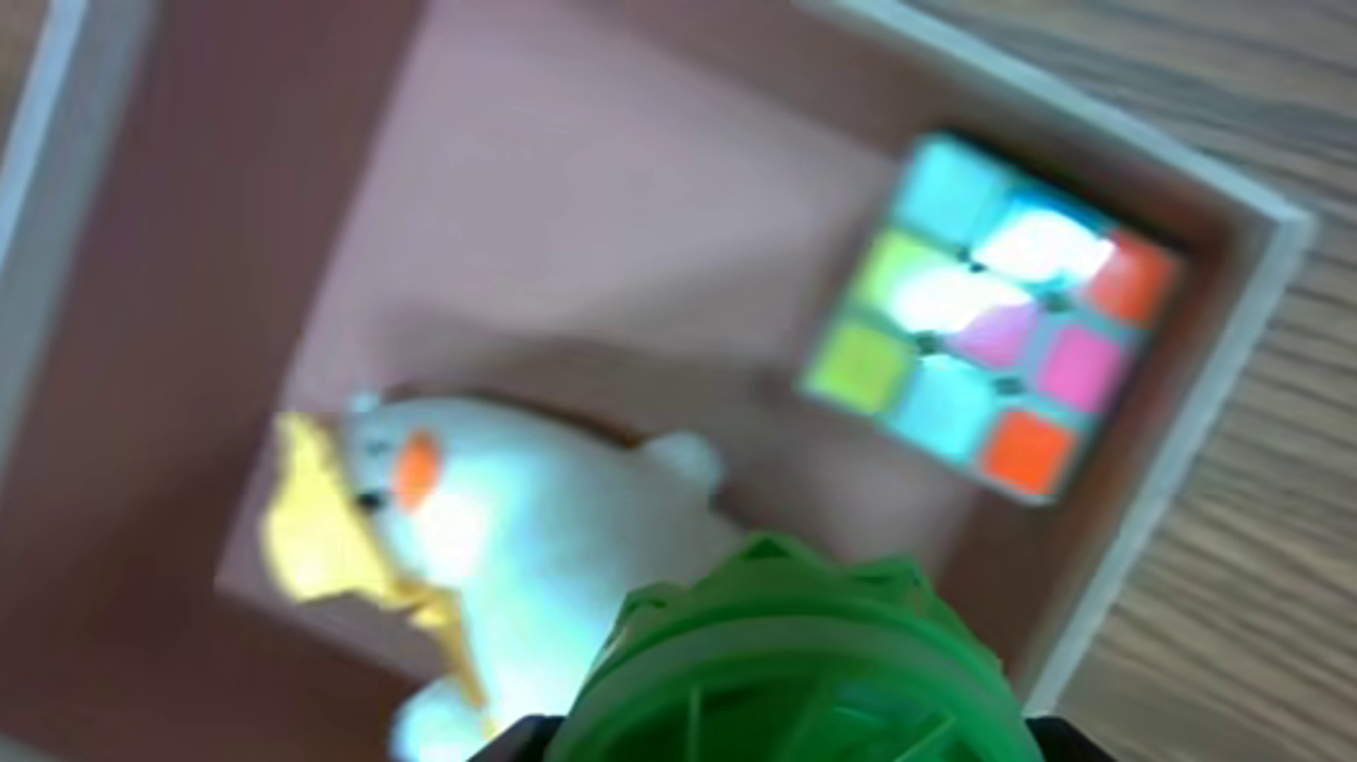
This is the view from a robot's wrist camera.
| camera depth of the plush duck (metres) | 0.185 |
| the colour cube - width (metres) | 0.060 |
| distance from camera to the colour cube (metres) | 0.173 |
